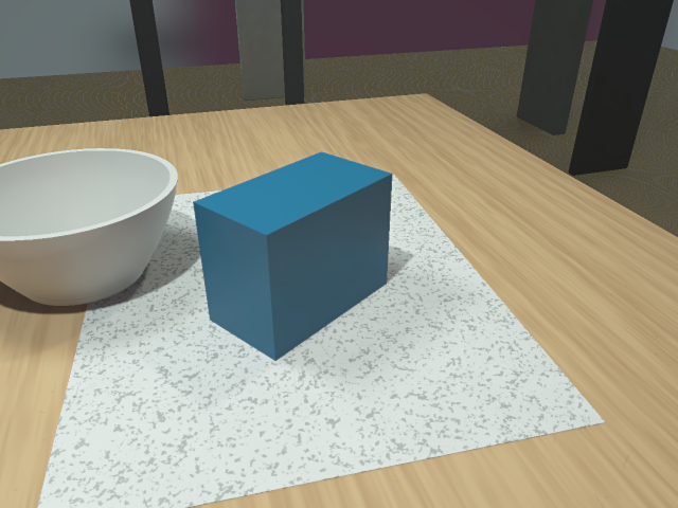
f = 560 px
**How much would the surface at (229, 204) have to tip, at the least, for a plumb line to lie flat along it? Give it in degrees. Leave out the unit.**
90

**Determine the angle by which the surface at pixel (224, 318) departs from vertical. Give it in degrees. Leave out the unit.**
0

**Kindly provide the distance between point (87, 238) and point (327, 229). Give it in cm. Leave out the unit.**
13.6

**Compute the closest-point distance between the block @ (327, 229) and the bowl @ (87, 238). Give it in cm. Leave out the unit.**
4.1

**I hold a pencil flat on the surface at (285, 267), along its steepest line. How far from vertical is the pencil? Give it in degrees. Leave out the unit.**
0

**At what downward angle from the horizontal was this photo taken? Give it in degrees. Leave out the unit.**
30

